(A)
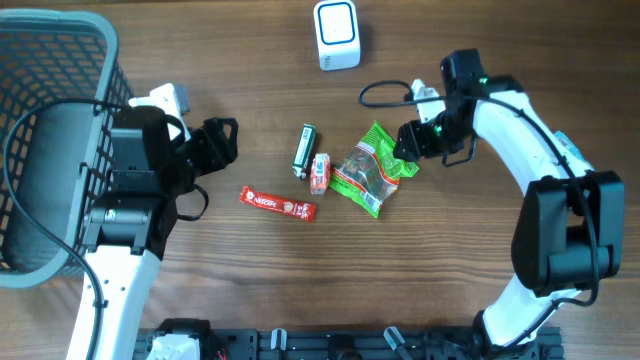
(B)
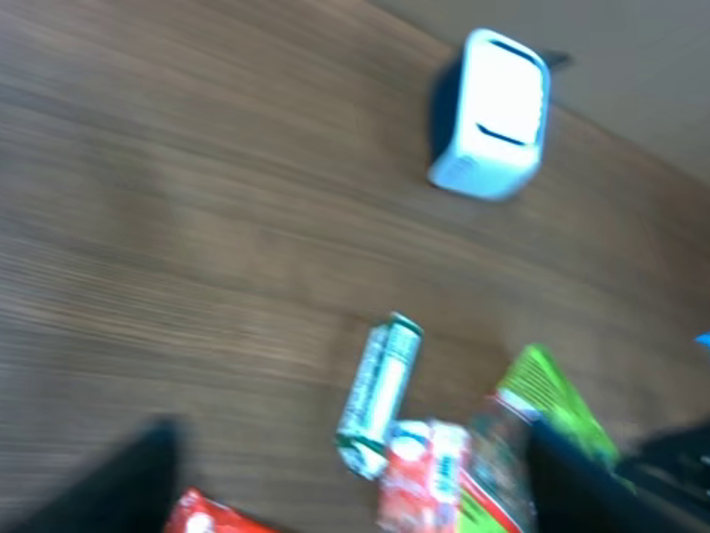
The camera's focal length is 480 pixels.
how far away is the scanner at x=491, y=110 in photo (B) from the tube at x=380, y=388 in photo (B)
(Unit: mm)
253 millimetres

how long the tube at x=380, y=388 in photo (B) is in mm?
112 millimetres

